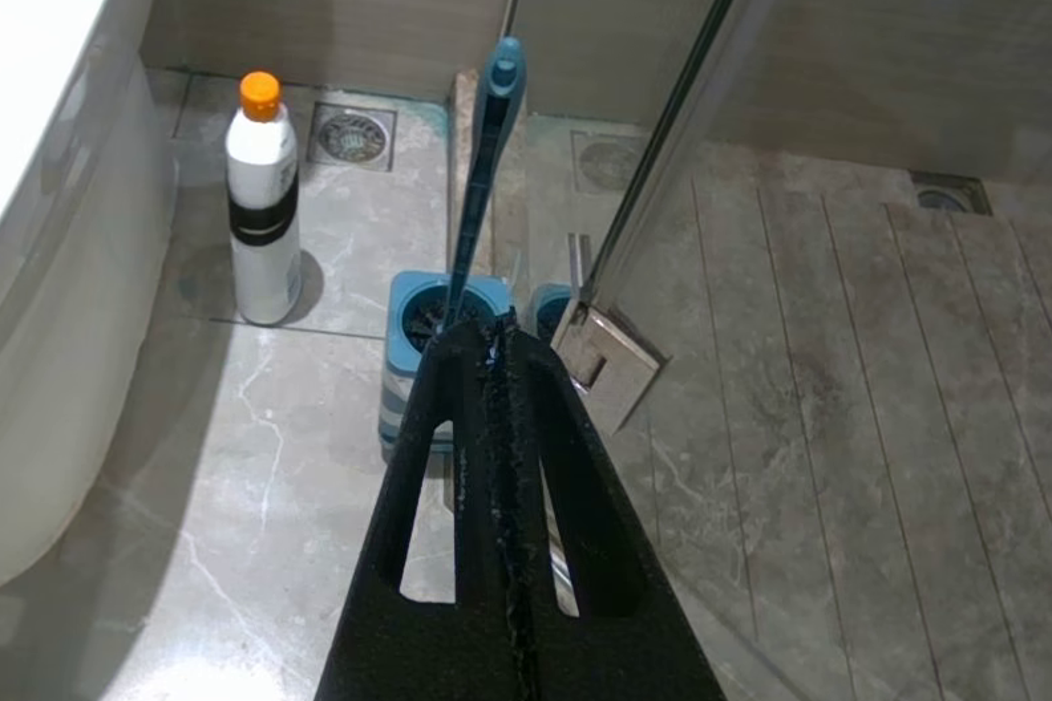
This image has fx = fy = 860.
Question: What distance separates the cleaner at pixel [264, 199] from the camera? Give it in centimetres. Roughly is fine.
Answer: around 73cm

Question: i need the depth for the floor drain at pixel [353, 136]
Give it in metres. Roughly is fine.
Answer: around 1.01m

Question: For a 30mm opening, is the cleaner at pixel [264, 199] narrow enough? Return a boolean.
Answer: false

